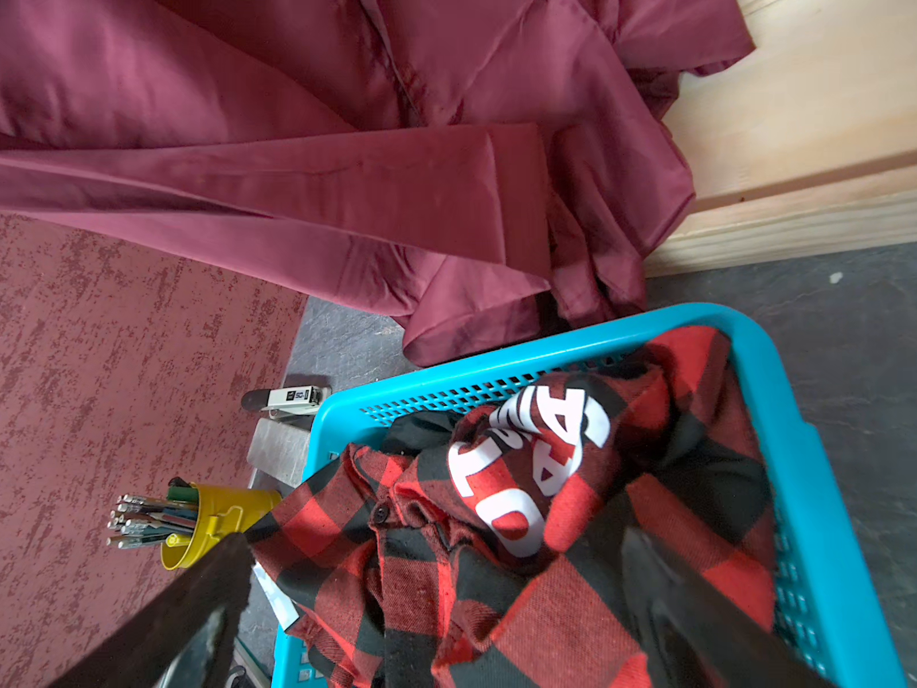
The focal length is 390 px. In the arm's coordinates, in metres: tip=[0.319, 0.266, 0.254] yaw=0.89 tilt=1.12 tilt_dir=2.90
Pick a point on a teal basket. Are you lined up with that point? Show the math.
Teal basket: at (830, 622)
Spot straight below the gripper: (574, 558)
Error right in the picture: about 0.069 m
Error up in the picture: about -0.018 m
Picture right, in the arm's axes = (cos(yaw), sin(yaw)) = (cos(0.89), sin(0.89)) = (0.629, 0.777)
Picture up, in the arm's axes = (-sin(yaw), cos(yaw)) = (-0.777, 0.629)
Move = error right * picture right + error up * picture up = 0.069 * (0.629, 0.777) + (-0.018) * (-0.777, 0.629) = (0.057, 0.042) m
Goal = tip + move = (0.319, 0.266) + (0.057, 0.042) = (0.376, 0.308) m
Distance to move = sqrt(0.057^2 + 0.042^2) = 0.071 m
Lined up (within 0.02 m)? 0.071 >= 0.02, so no
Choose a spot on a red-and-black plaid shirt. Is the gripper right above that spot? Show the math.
Red-and-black plaid shirt: at (631, 460)
Spot straight below the gripper: (574, 558)
Error right in the picture: about 0.018 m
Error up in the picture: about 0.039 m
Picture right, in the arm's axes = (cos(yaw), sin(yaw)) = (cos(0.89), sin(0.89)) = (0.629, 0.777)
Picture up, in the arm's axes = (-sin(yaw), cos(yaw)) = (-0.777, 0.629)
Move = error right * picture right + error up * picture up = 0.018 * (0.629, 0.777) + 0.039 * (-0.777, 0.629) = (-0.019, 0.039) m
Goal = tip + move = (0.319, 0.266) + (-0.019, 0.039) = (0.300, 0.305) m
Distance to move = sqrt((-0.019)^2 + 0.039^2) = 0.043 m
Lined up (within 0.02 m)? 0.043 >= 0.02, so no
